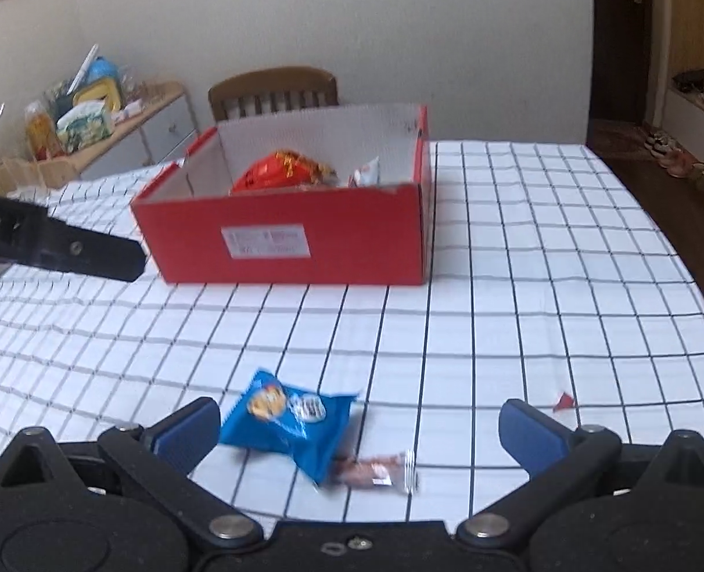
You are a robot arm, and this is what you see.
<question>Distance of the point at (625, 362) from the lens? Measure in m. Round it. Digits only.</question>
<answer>0.28</answer>
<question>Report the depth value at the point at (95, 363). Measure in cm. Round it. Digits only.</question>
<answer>36</answer>
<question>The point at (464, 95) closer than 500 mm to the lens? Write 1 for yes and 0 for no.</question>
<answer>0</answer>
